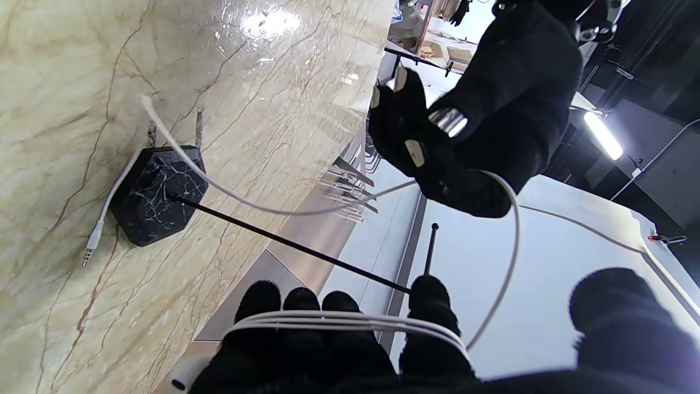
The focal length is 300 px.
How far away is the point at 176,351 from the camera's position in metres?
0.410

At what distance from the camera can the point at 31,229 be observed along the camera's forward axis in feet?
0.598

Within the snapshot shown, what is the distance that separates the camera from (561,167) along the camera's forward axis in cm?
398.9

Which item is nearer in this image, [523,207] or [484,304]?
[484,304]

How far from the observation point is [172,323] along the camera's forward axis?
1.234 ft

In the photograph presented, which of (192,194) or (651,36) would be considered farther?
(651,36)

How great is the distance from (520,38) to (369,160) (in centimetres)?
103.5

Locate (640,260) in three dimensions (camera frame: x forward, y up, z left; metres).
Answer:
(1.010, -0.219, -0.999)

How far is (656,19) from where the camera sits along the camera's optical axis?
3.351 m

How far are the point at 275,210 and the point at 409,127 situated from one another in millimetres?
455

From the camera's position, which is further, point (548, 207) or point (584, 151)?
point (584, 151)

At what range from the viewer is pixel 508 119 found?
0.513 ft

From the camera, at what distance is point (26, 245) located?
183mm

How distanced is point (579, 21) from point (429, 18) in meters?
2.165

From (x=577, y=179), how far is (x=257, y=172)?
14.158 ft

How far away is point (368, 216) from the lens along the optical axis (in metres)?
0.879

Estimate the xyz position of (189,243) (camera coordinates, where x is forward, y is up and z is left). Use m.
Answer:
(0.348, -0.055, 0.188)
